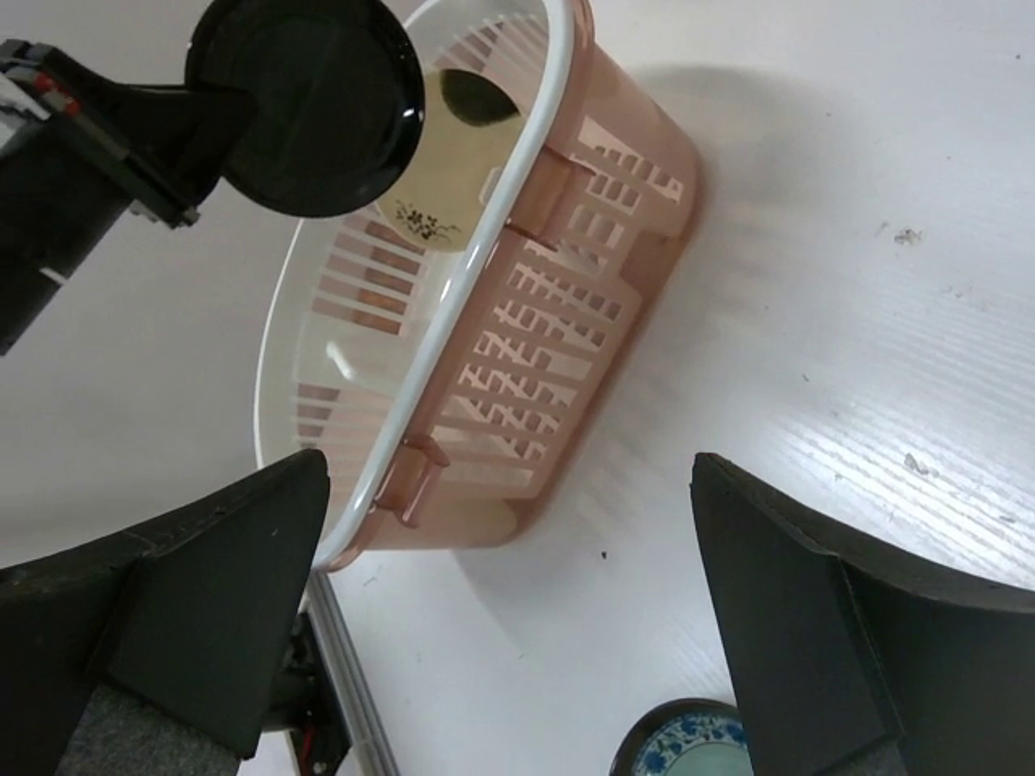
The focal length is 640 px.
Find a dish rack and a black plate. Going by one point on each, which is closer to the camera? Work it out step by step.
Dish rack: at (447, 375), depth ~ 35.8 cm
Black plate: at (329, 68), depth ~ 40.5 cm
Compare the depths: 35.8 < 40.5
Closer to the camera: dish rack
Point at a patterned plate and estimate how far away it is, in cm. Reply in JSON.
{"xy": [688, 736], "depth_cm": 34.6}
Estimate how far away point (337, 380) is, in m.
0.60
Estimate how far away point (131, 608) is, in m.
0.08
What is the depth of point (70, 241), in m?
0.32
